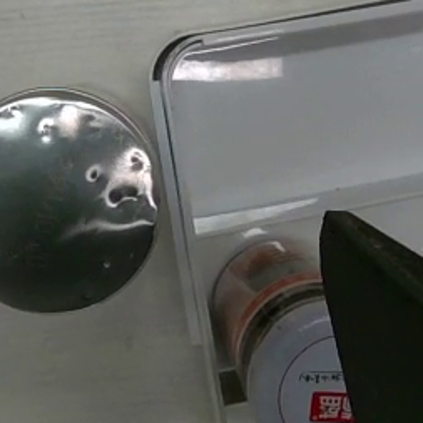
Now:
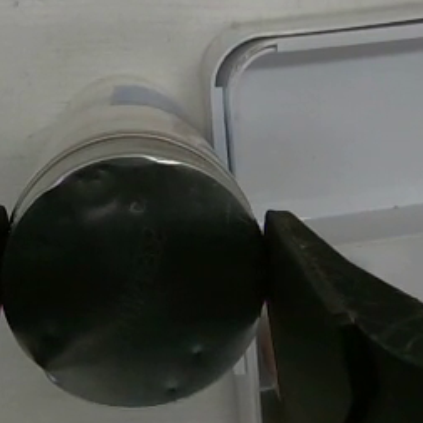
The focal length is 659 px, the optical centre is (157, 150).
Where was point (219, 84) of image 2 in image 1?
[157, 78]
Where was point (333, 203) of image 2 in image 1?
[279, 188]
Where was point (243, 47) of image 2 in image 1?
[175, 44]
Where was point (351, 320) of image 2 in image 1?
on the gripper
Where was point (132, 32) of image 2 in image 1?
[87, 44]
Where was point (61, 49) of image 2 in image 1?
[24, 63]
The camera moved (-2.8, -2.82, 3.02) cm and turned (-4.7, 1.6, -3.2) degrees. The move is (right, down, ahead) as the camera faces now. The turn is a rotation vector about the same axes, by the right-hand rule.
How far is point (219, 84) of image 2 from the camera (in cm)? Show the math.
In image 1: (157, 78)
Lens distortion: small
With the camera's turn undone = (157, 78) rotated by (4.7, -1.6, 3.2) degrees = (144, 22)
Disparity in x = 144 - 219 = -75 px
Pixels from centre = 144 - 157 = -13 px
Depth = (focal length · move right - pixels from centre · move ahead) / disparity = (659 · (-2.8) - (-13) · 3.02) / (-75) = (-1845.2 - (-39.26)) / (-75) = -1805.94 / (-75) = 24.1 cm
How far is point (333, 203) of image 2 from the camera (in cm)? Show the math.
In image 1: (279, 188)
Lens distortion: small
With the camera's turn undone = (279, 188) rotated by (4.7, -1.6, 3.2) degrees = (259, 140)
Disparity in x = 259 - 333 = -74 px
Pixels from centre = 259 - 157 = 102 px
Depth = (focal length · move right - pixels from centre · move ahead) / disparity = (659 · (-2.8) - 102 · 3.02) / (-74) = (-1845.2 - 308.04) / (-74) = -2153.24 / (-74) = 29.1 cm
